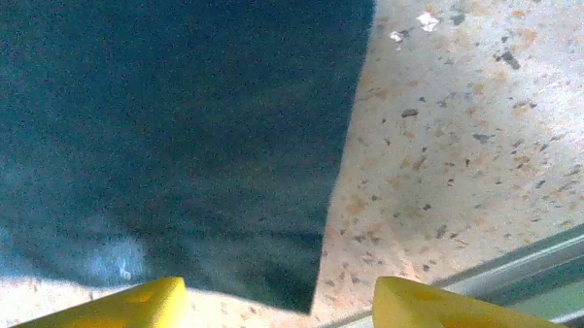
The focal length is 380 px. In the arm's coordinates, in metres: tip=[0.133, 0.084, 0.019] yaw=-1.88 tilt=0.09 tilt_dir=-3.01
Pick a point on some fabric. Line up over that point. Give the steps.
Fabric: at (161, 68)
Where the gripper would land: (278, 272)
Offset right in the image ≈ -0.022 m
Offset up in the image ≈ 0.055 m
Image right, in the arm's axes = (cos(yaw), sin(yaw)) = (cos(-1.88), sin(-1.88)) = (-0.304, -0.953)
Image up, in the arm's axes = (-sin(yaw), cos(yaw)) = (0.953, -0.304)
Move = offset right · image right + offset up · image up = -0.022 · (-0.304, -0.953) + 0.055 · (0.953, -0.304) = (0.059, 0.004) m
Target = tip + move = (0.133, 0.084) + (0.059, 0.004) = (0.192, 0.088) m
Distance to move = √(0.059² + 0.004²) = 0.059 m
Already lined up (within 0.02 m)? 0.059 ≥ 0.02, so no
